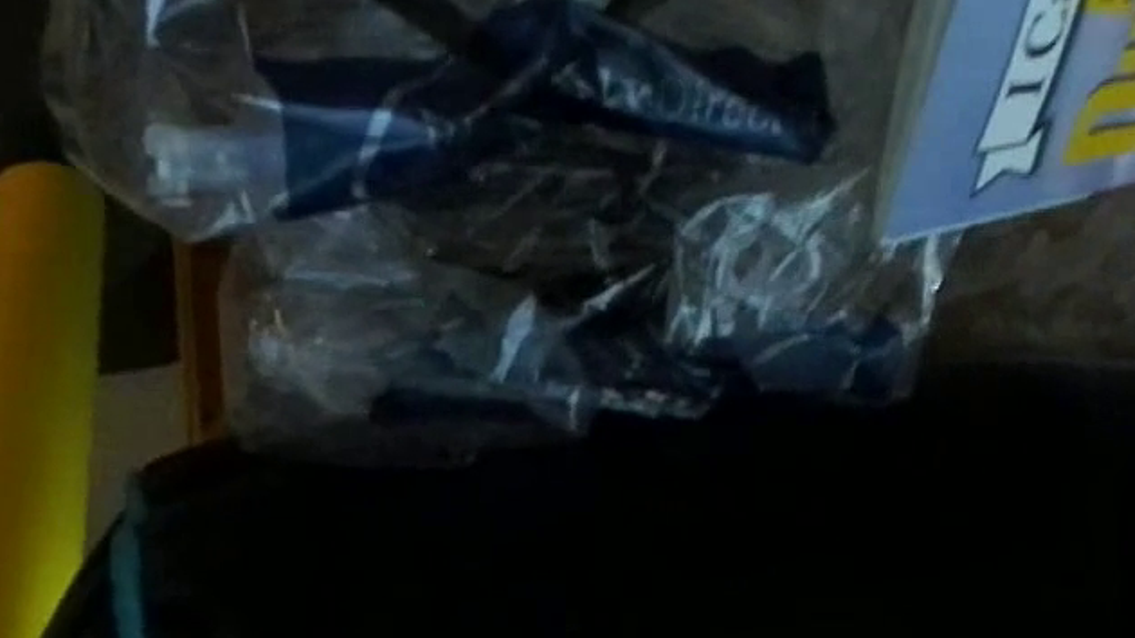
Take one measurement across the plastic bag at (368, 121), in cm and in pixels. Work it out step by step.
Actual size ≈ 14.4 cm
Opposite edges: (66, 137), (890, 94)
Apparent size = √((890 - 66)² + (137 - 94)²) = 825 px
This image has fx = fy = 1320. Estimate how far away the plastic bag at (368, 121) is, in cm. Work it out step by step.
Distance = focal length × actual size / apparent size = 1320 × 14.4 / 825 = 23.0 cm
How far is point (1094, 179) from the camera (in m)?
0.302
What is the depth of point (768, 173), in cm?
24.8
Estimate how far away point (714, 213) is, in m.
0.248
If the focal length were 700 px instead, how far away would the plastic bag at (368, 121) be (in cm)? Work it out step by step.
Distance = focal length × actual size / apparent size = 700 × 14.4 / 825 = 12.2 cm
